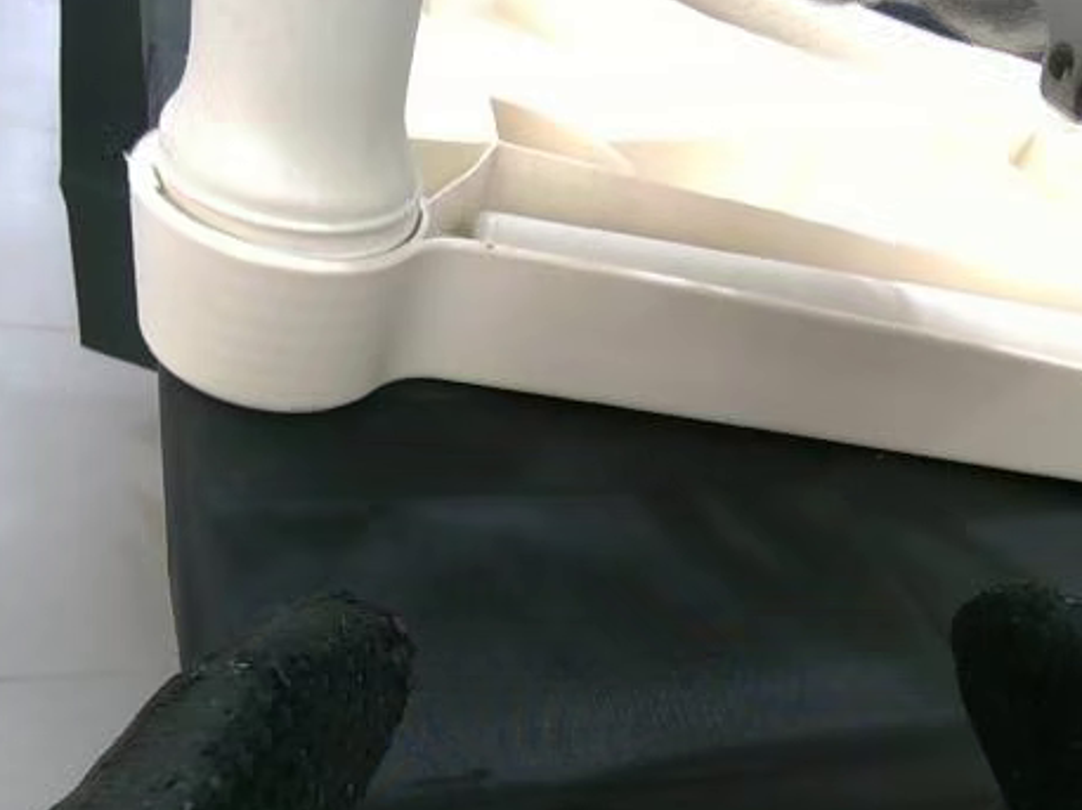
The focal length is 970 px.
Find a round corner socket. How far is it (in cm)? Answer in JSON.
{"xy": [265, 327], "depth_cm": 21.4}
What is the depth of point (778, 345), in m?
0.250
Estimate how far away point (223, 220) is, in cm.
20.1
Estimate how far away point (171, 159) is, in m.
0.199
